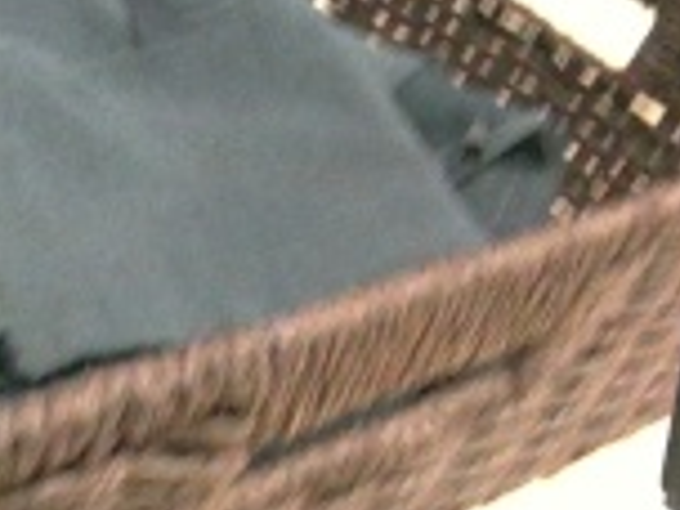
How much distance separates the camera from the point at (118, 315)? 25.2 centimetres
I need to know: is the garment located at (46, 176) over 20 centimetres from the camera? Return a boolean. true
Camera-to-basket located at (673, 109) range? 34.0 centimetres
Range to the point at (583, 391)? 26.3 centimetres
